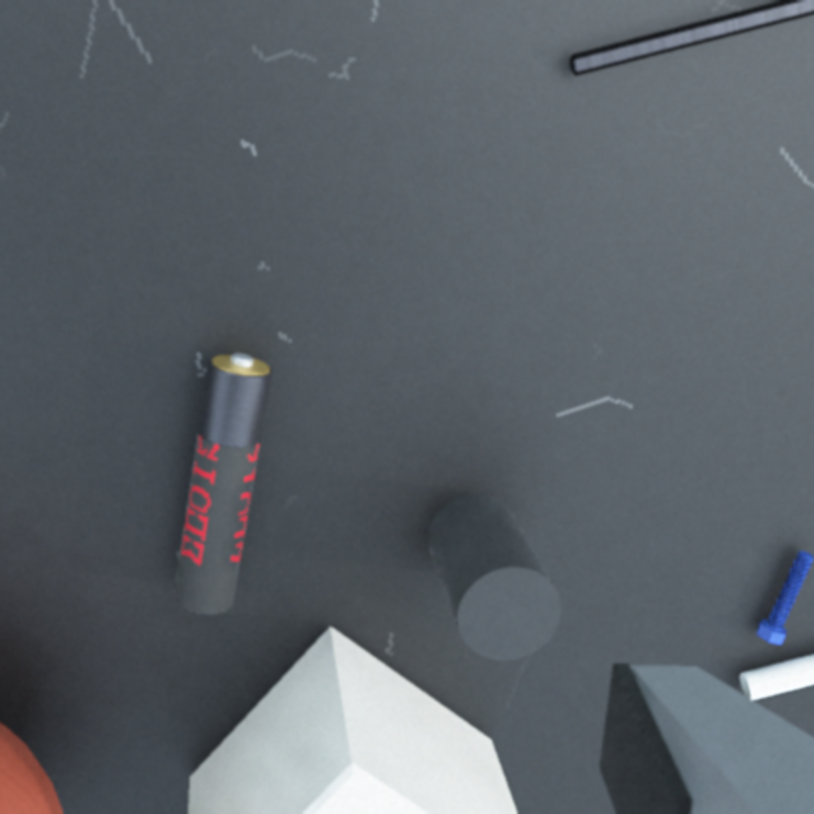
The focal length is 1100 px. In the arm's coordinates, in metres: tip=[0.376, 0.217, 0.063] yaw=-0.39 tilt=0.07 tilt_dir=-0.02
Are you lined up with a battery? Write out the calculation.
Battery: pixel (221, 482)
Where the gripper would land: (217, 472)
Error right in the picture ≈ 0.001 m
Error up in the picture ≈ -0.002 m
Picture right, in the arm's axes = (cos(yaw), sin(yaw)) = (cos(-0.39), sin(-0.39)) = (0.925, -0.380)
Picture up, in the arm's axes = (-sin(yaw), cos(yaw)) = (0.380, 0.925)
Move = error right × picture right + error up × picture up = 0.001 × (0.925, -0.380) + (-0.002) × (0.380, 0.925) = (0.000, -0.002) m
Target = tip + move = (0.376, 0.217) + (0.000, -0.002) = (0.376, 0.215) m
Length of the move = √(0.000² + (-0.002)²) = 0.002 m
Lined up (within 0.02 m)? 0.002 < 0.02, so yes
